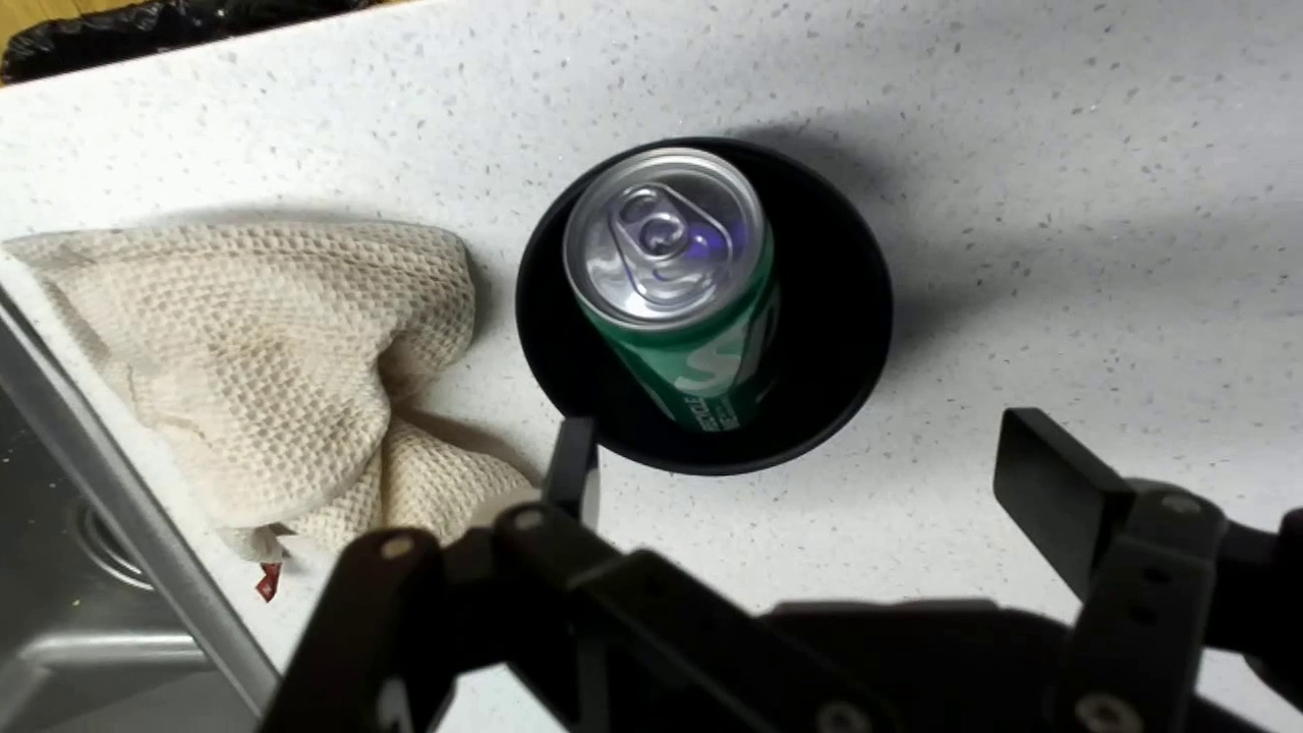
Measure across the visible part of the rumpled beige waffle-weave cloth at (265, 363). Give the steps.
True size ≈ 12.5 cm
Edges: (228, 221), (312, 542)
Size in the image = √((312 - 228)² + (542 - 221)²) = 332 px
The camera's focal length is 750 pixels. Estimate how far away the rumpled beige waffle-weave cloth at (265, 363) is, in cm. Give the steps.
Distance = focal length × true size / size in the image = 750 × 12.5 / 332 = 28.2 cm
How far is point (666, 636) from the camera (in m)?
0.08
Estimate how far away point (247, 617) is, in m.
0.46
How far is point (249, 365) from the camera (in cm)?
27.4
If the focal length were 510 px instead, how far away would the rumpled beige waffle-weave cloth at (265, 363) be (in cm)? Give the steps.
Distance = focal length × true size / size in the image = 510 × 12.5 / 332 = 19.2 cm
